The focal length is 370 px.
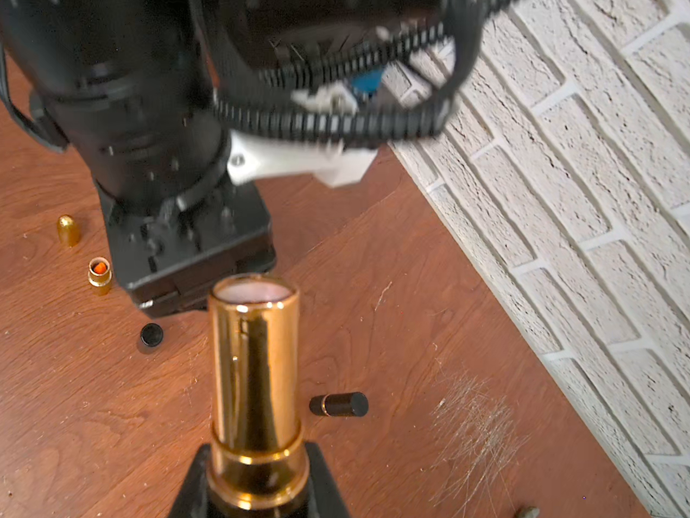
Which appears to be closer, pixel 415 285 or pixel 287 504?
pixel 287 504

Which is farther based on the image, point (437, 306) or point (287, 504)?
point (437, 306)

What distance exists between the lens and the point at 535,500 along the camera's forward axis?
21.04 inches

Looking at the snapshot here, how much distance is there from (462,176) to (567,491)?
42.6 centimetres

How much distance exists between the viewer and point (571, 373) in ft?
2.146

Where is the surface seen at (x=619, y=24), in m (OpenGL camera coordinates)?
(0.271, 0.223, -0.446)

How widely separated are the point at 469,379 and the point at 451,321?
0.242 ft

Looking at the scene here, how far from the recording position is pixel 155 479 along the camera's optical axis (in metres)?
0.297

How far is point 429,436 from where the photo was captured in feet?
1.566

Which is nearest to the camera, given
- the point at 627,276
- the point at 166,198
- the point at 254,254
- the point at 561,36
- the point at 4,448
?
the point at 166,198

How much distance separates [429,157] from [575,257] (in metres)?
0.234

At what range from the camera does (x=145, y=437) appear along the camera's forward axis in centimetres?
30.2

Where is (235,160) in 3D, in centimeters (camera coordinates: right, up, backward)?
(-4.7, 3.9, -14.7)

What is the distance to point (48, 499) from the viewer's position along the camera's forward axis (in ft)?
0.819

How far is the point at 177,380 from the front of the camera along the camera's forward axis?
331 millimetres

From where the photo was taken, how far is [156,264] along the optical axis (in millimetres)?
132

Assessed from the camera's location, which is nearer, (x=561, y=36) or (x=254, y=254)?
(x=254, y=254)

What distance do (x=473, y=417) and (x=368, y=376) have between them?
0.530 feet

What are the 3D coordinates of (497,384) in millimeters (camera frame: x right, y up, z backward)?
(200, -161, -565)

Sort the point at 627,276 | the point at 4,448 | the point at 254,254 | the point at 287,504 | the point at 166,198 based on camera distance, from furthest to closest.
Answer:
1. the point at 627,276
2. the point at 4,448
3. the point at 254,254
4. the point at 166,198
5. the point at 287,504

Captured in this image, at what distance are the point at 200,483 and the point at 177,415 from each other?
0.296m

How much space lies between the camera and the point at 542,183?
55.5cm

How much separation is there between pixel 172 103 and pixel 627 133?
527 mm
